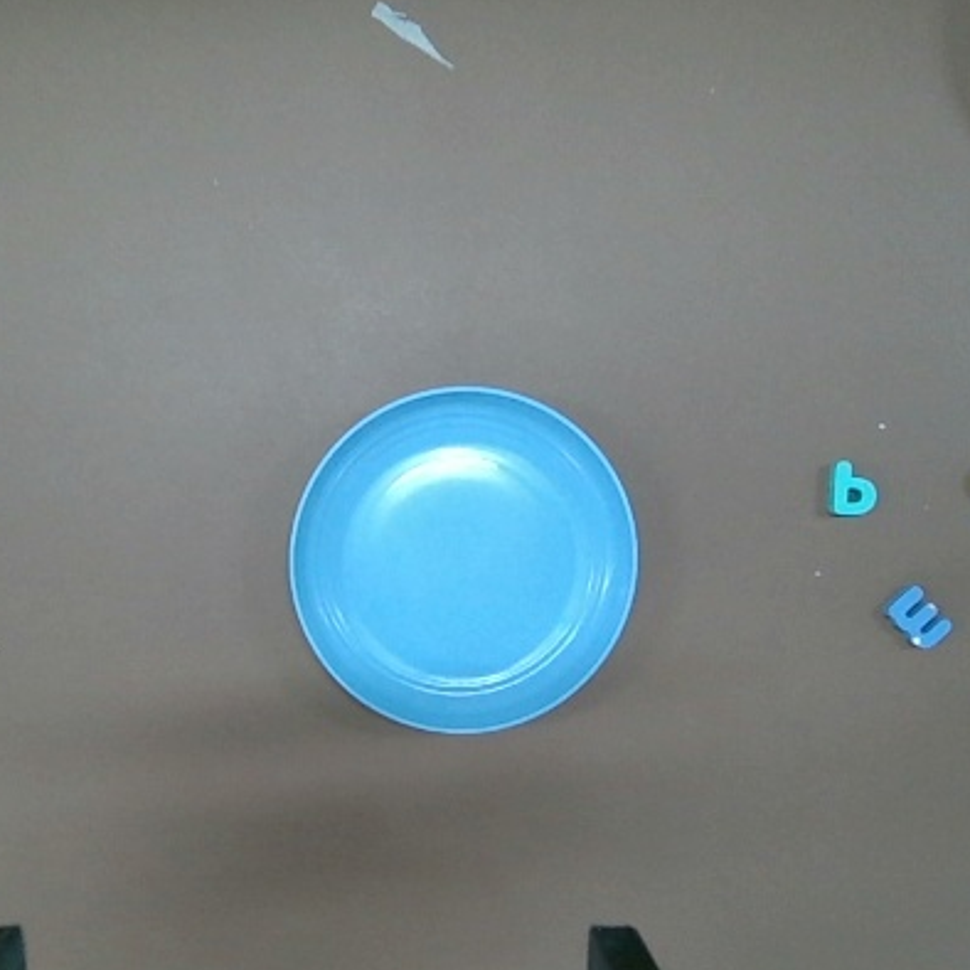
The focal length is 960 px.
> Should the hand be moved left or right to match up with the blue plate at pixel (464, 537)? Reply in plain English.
Should be right.
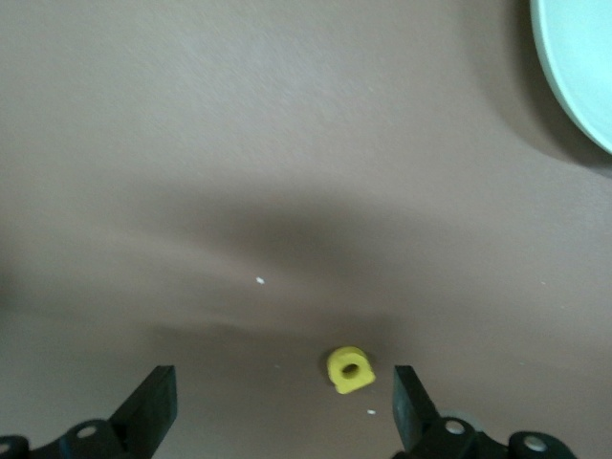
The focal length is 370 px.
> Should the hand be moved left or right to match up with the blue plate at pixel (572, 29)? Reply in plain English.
Should be right.
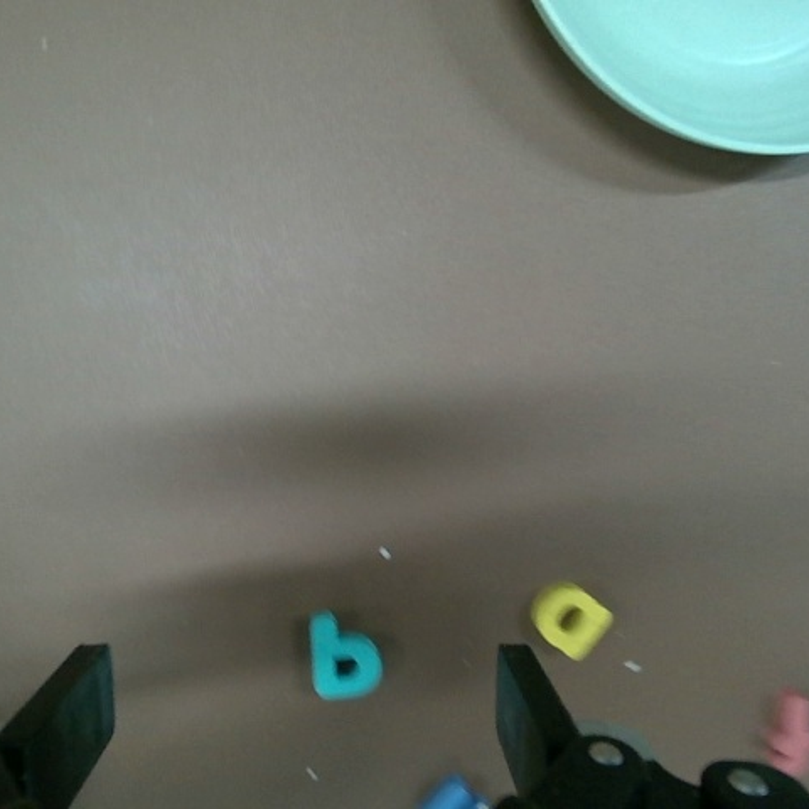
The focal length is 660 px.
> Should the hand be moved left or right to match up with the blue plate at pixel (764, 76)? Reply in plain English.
Should be right.
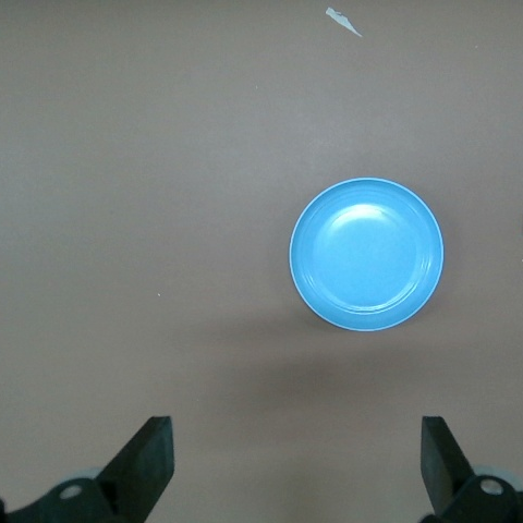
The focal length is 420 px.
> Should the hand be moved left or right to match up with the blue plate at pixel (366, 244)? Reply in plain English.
Should be right.
